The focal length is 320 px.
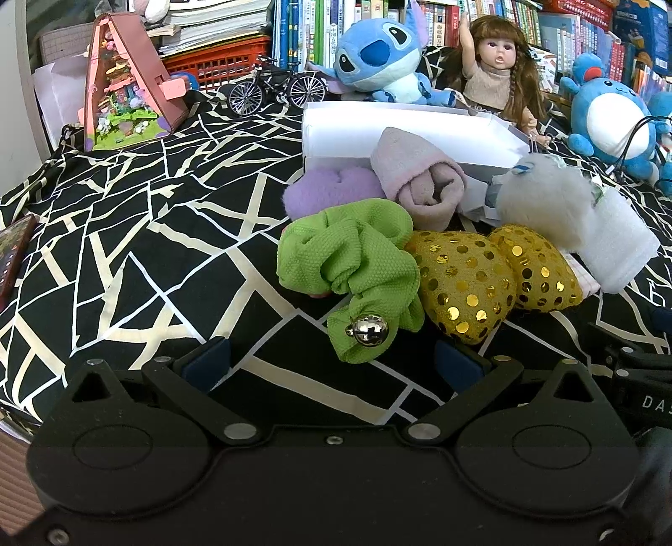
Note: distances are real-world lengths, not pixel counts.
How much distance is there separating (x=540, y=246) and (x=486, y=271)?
0.056 metres

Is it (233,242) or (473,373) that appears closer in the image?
(473,373)

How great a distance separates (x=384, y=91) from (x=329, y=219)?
1.314 feet

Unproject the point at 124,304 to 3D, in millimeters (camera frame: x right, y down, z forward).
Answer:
(-136, 25, 171)

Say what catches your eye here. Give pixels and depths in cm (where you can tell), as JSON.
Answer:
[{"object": "black patterned cloth", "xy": [147, 252], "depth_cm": 20.6}, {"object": "model bicycle", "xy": [277, 86], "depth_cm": 49.3}, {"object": "white box", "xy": [403, 126]}, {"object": "bell", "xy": [370, 330], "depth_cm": 12.3}, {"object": "rolled grey-pink cloth", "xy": [416, 177], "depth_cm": 18.7}, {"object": "pink triangular toy house", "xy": [126, 84], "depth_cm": 36.5}]

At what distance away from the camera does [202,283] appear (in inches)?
7.27

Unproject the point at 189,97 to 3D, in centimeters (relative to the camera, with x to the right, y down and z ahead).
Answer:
(-27.3, -31.7, 48.6)

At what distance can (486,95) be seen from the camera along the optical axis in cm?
45.2

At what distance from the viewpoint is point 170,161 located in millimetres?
337

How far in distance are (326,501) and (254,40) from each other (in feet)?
1.970

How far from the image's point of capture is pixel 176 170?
1.030ft

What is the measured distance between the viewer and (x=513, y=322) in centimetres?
16.4

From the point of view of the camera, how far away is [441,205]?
0.182 metres

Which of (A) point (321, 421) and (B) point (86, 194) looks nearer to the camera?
(A) point (321, 421)

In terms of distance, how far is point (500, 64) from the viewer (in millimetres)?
396

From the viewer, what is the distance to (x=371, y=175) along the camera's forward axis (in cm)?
22.9

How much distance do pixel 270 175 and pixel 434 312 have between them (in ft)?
0.712

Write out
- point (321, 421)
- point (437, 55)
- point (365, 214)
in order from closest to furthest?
point (321, 421), point (365, 214), point (437, 55)
